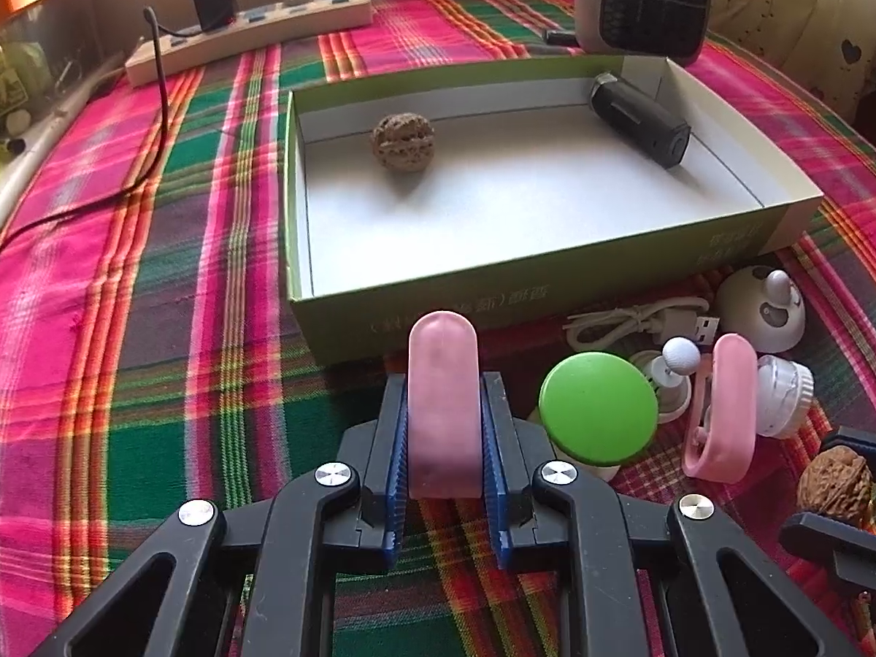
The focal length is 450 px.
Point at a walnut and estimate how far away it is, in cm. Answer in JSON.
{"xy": [403, 139], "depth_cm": 20.1}
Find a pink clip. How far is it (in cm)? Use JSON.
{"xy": [723, 416], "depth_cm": 11.0}
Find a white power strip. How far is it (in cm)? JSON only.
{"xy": [333, 11], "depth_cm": 36.4}
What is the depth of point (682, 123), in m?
0.205
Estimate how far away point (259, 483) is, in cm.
12.2
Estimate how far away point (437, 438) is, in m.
0.100
